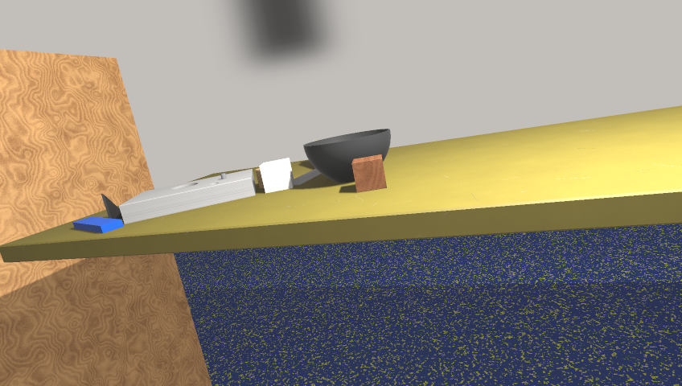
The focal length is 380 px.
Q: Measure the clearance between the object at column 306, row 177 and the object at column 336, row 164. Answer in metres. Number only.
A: 0.042
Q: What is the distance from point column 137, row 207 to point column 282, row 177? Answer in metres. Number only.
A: 0.230
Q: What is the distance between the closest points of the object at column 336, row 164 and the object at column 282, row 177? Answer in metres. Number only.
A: 0.035
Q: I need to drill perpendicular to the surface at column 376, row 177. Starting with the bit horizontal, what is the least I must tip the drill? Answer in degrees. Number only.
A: 0
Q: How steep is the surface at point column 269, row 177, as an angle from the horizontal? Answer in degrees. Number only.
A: 90
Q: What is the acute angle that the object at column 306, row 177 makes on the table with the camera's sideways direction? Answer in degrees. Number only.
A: 68
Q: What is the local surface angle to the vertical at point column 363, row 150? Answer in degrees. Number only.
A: 16
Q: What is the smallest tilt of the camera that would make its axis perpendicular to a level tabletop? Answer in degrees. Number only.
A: 78
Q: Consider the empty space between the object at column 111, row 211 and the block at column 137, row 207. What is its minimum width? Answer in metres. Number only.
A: 0.014
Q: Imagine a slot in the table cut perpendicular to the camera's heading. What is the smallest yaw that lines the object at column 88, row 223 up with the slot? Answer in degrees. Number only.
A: 39
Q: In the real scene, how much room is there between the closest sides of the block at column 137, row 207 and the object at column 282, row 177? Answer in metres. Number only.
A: 0.017
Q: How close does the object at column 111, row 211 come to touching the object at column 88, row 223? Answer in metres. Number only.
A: 0.014
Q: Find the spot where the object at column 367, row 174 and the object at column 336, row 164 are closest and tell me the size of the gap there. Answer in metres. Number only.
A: 0.011
